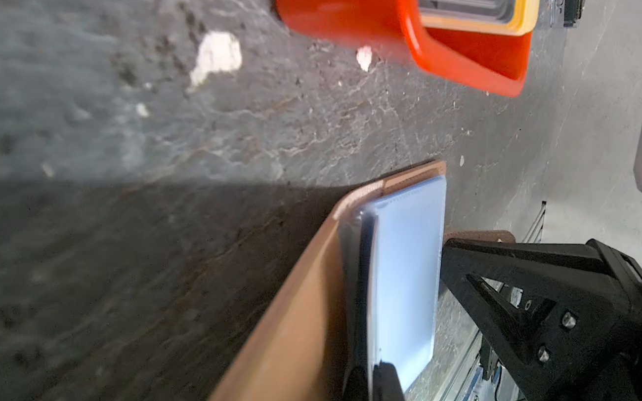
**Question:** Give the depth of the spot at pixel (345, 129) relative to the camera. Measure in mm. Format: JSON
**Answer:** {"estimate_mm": 105}

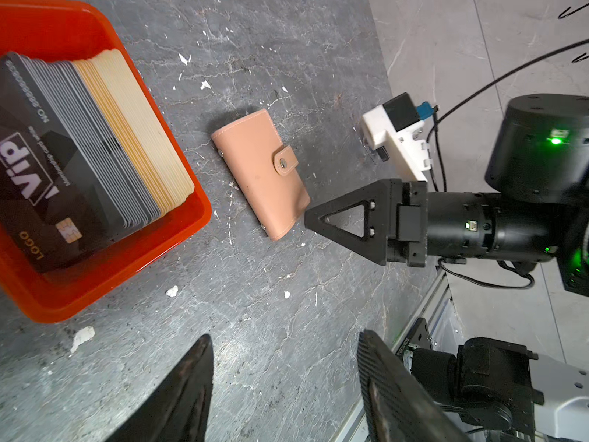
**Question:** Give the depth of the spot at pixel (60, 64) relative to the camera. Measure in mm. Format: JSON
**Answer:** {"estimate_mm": 117}

